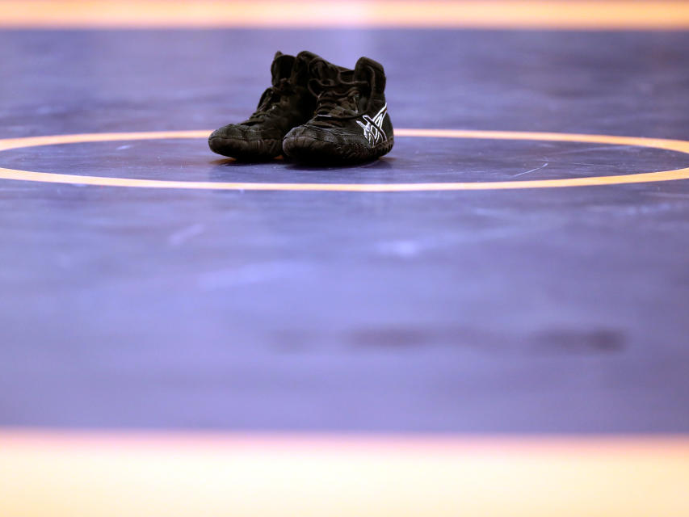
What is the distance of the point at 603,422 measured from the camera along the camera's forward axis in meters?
2.79

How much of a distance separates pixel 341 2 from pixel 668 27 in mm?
14444

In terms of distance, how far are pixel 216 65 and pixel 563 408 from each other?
44.0 ft

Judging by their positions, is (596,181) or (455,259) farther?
(596,181)

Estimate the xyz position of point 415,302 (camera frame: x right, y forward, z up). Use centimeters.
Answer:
(11, 365, -7)

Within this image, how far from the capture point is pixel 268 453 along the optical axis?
8.67 feet

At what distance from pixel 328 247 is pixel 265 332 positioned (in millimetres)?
1089

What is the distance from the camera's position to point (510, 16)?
30.5 metres

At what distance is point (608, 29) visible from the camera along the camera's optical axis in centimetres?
2467

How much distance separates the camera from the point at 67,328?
11.1 feet

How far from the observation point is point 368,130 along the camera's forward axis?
22.5 feet

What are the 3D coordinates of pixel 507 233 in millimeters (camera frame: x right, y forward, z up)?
(319, 4701, 50)

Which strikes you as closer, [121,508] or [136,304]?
[121,508]

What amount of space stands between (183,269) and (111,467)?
1499mm

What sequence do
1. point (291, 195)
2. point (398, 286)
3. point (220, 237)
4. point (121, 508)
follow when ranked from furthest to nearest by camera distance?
point (291, 195), point (220, 237), point (398, 286), point (121, 508)

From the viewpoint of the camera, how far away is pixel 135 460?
8.54 feet

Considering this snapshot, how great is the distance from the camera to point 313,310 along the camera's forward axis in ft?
11.7

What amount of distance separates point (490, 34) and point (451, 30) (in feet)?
5.45

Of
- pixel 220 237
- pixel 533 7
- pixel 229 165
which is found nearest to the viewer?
pixel 220 237

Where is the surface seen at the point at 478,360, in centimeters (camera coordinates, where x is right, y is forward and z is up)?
(18, 315, -13)

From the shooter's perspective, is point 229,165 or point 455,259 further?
point 229,165

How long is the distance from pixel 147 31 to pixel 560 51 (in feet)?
20.9

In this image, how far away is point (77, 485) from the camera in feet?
8.21
